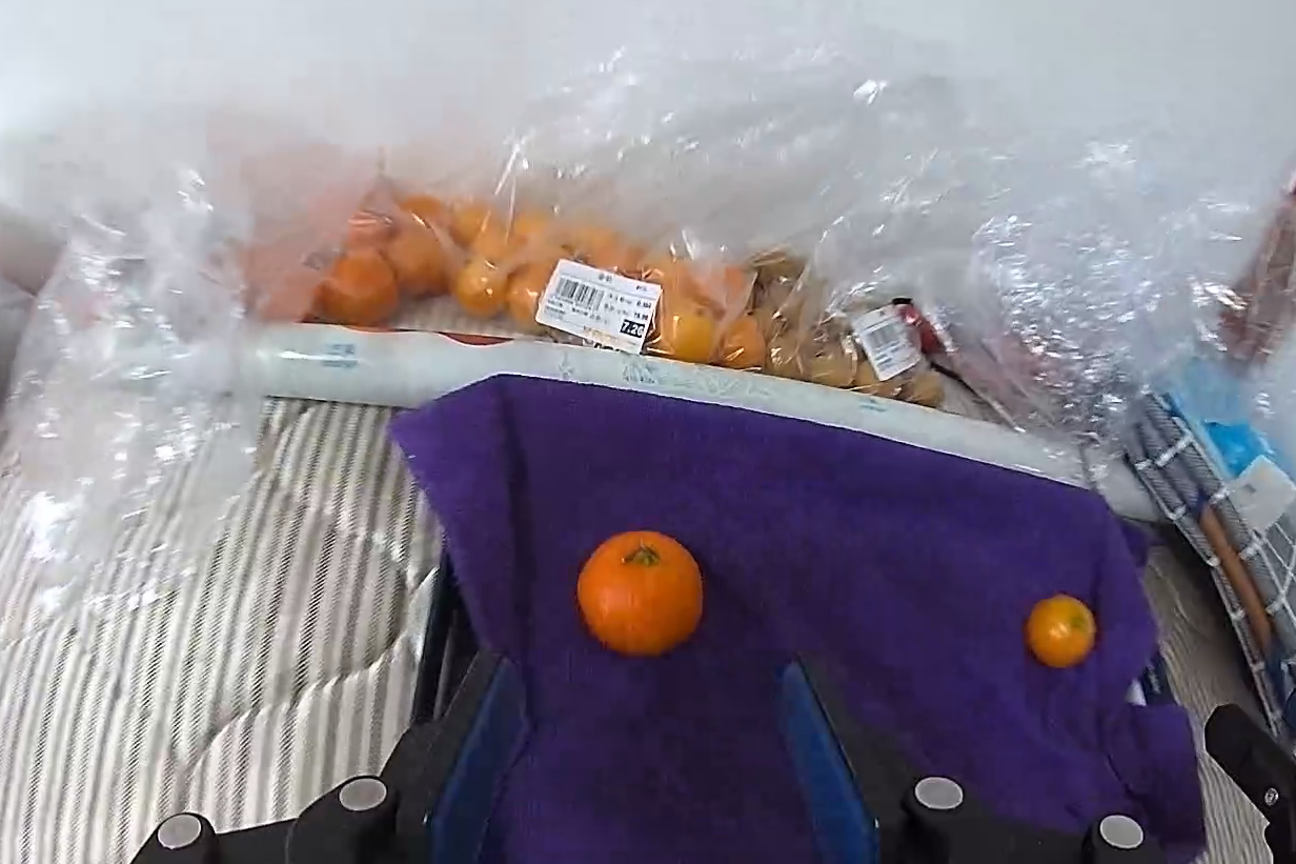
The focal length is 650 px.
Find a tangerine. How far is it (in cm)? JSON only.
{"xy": [640, 593], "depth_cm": 20.7}
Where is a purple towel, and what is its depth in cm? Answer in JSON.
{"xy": [766, 511], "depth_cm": 27.0}
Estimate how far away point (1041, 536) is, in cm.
29.3
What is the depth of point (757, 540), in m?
0.26
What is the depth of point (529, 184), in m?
0.31
